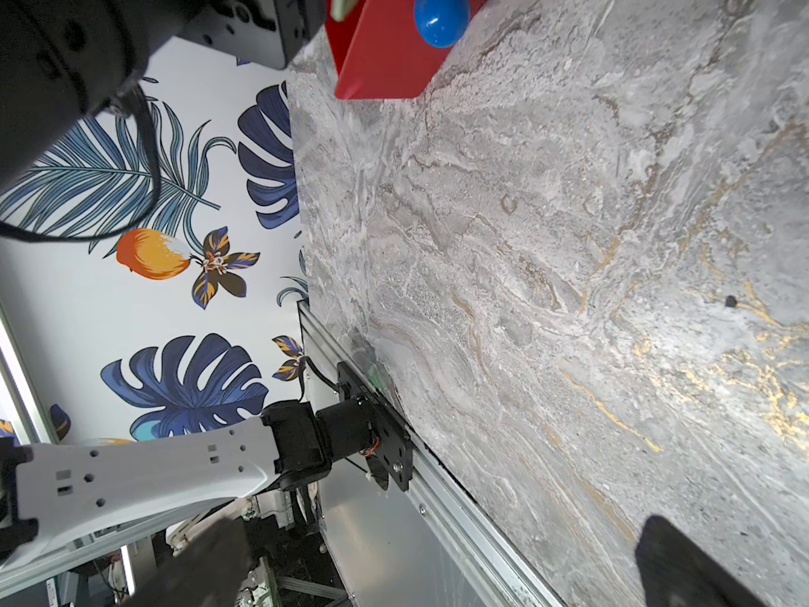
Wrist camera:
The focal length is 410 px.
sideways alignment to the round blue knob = Left 0.2 cm
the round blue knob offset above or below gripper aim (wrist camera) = Up 12.7 cm
